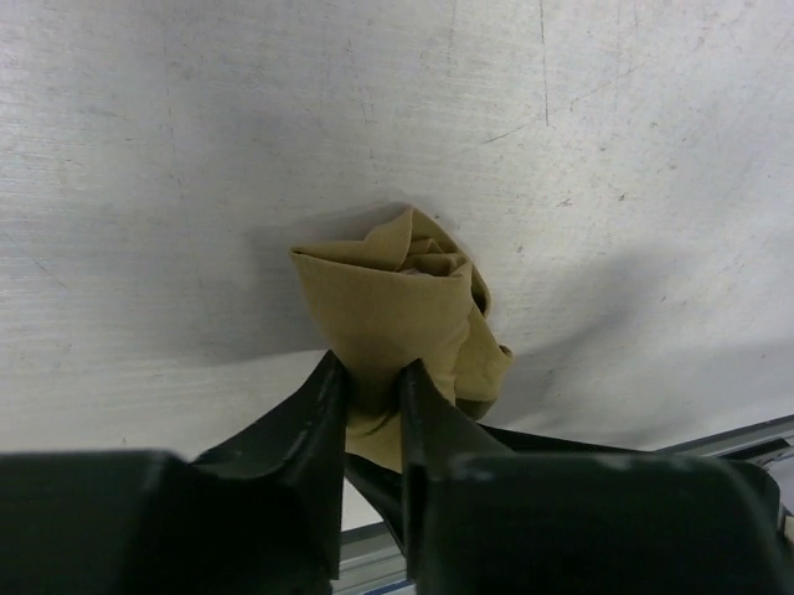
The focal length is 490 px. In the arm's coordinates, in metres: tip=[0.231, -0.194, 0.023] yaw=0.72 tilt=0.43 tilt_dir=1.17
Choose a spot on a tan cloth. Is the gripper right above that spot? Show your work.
Tan cloth: pixel (398, 296)
Where the gripper would land: (363, 331)
Offset right in the picture ≈ 0.002 m
Offset up in the picture ≈ 0.034 m
Picture right, in the arm's axes = (cos(yaw), sin(yaw)) = (cos(0.72), sin(0.72)) = (0.752, 0.659)
Picture up, in the arm's axes = (-sin(yaw), cos(yaw)) = (-0.659, 0.752)
Move = offset right * picture right + offset up * picture up = 0.002 * (0.752, 0.659) + 0.034 * (-0.659, 0.752) = (-0.021, 0.027) m
Target = tip + move = (0.231, -0.194) + (-0.021, 0.027) = (0.210, -0.167) m
Length of the move = sqrt((-0.021)^2 + 0.027^2) = 0.034 m
Lined up (within 0.02 m)? 0.034 >= 0.02, so no
